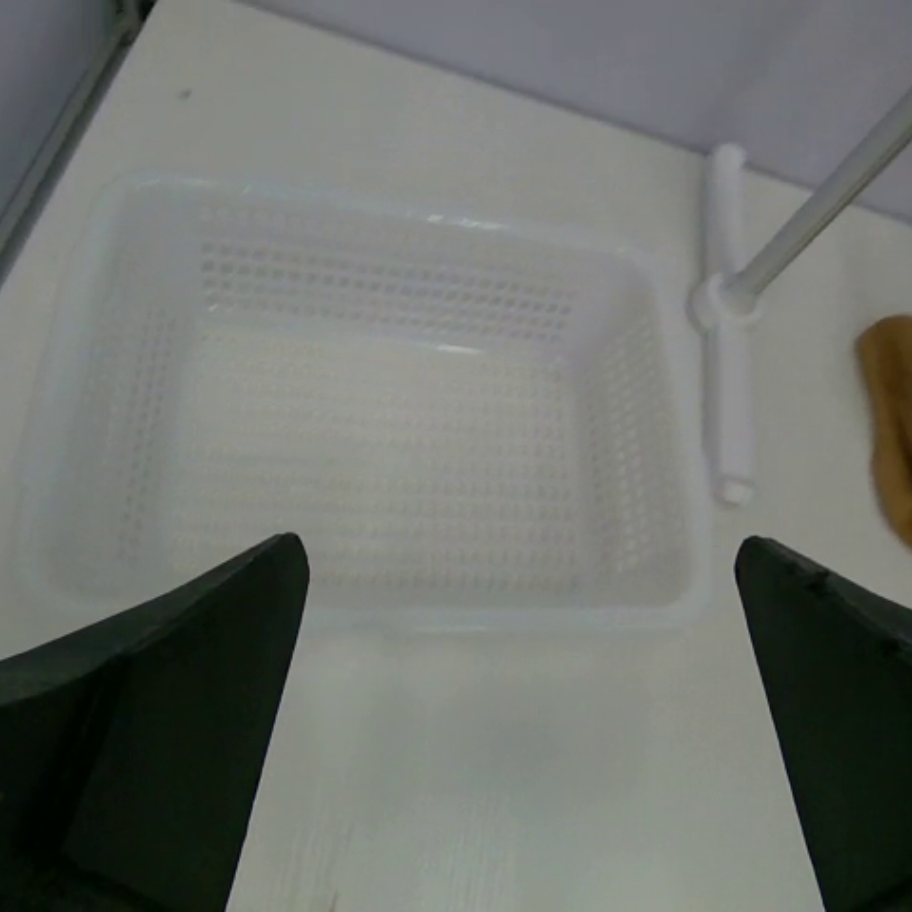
The width of the white basket is 340 mm.
